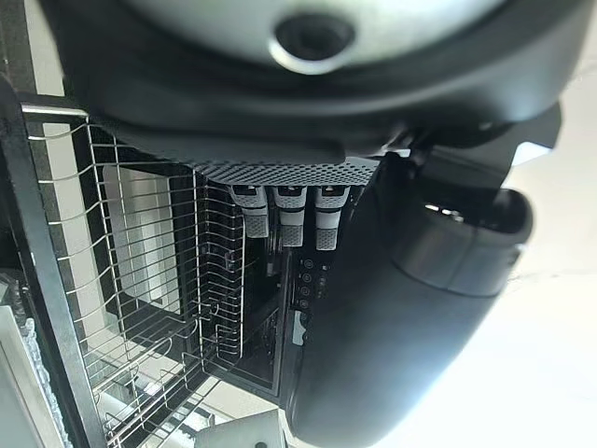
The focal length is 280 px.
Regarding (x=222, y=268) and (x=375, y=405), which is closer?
(x=375, y=405)

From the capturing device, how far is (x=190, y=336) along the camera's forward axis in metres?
0.672

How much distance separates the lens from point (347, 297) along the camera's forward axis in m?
0.075

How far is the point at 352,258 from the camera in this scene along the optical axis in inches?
2.80

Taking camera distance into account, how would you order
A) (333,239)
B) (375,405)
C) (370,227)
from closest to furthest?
(370,227) → (375,405) → (333,239)

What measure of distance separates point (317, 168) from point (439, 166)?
37 millimetres

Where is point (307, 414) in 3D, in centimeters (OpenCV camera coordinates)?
(-0.2, 7.0, 11.2)

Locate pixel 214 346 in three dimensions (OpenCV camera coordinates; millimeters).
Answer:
(-231, 263, 673)

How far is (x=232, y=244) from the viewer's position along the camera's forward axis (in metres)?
0.589

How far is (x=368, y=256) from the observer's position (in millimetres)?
66

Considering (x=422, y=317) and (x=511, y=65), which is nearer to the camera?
(x=511, y=65)

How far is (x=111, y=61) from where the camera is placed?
0.049 meters

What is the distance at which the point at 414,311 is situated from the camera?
0.074 m

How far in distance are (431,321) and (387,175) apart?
41mm

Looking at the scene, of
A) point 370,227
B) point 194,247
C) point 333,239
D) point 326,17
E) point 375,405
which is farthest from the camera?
point 194,247

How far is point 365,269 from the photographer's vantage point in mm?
67

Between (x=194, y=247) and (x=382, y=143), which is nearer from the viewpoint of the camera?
(x=382, y=143)

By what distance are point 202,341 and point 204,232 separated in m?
0.270

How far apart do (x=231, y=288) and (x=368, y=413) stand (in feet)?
1.856

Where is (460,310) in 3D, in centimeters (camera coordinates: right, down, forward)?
(3.8, 1.9, 7.2)

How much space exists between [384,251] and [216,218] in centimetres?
56.8

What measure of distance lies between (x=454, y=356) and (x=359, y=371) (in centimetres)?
2.8

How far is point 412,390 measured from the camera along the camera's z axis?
90 millimetres
